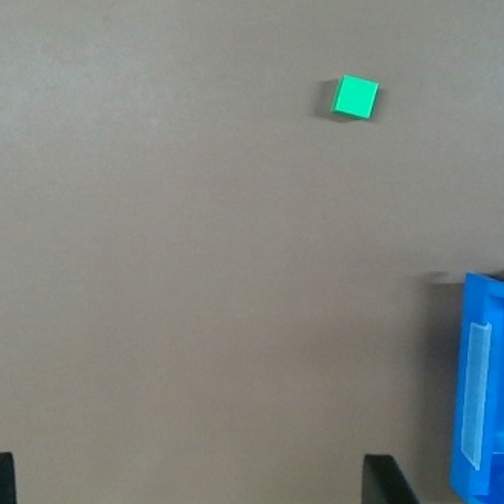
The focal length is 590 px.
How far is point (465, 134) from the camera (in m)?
0.616
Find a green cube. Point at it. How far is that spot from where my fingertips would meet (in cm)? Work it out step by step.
Where the fingertips would meet: pixel (189, 492), depth ~ 16.4 cm
Green cube: pixel (355, 95), depth ~ 58.6 cm
Forward = object depth - fingertip depth = 58.6 - 16.4 = 42.2 cm
Right of the fingertips ~ 13.9 cm
Down from the fingertips ~ -23.6 cm
Distance = sqrt(forward**2 + right**2 + down**2) = sqrt(42.2**2 + 13.9**2 + (-23.6)**2) = 50.3 cm
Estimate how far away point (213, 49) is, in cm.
61.1
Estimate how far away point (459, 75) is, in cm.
60.5
